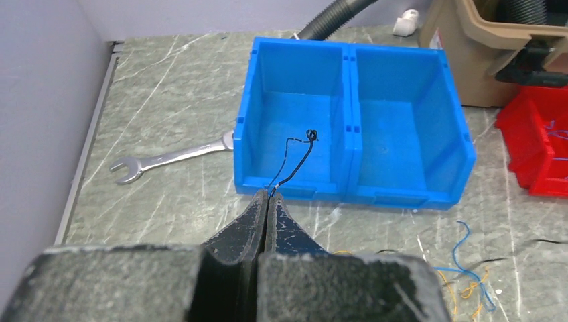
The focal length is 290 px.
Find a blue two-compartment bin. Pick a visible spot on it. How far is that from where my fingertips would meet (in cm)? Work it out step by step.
Where the fingertips would meet: at (271, 197), depth ≈ 14.9 cm
Blue two-compartment bin: at (370, 94), depth ≈ 53.4 cm
Forward = object depth - fingertip depth = 53.4 - 14.9 = 38.5 cm
Right of the fingertips ≈ 16.7 cm
Down from the fingertips ≈ -14.4 cm
Total distance = √(forward² + right² + down²) = √(38.5² + 16.7² + (-14.4)²) = 44.4 cm
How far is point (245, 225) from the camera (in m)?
0.095
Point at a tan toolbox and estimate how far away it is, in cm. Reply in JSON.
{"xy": [493, 49], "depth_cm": 41.8}
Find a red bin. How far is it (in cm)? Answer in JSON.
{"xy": [531, 122], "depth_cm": 43.9}
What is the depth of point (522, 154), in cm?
45.6
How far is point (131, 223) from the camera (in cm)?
42.1
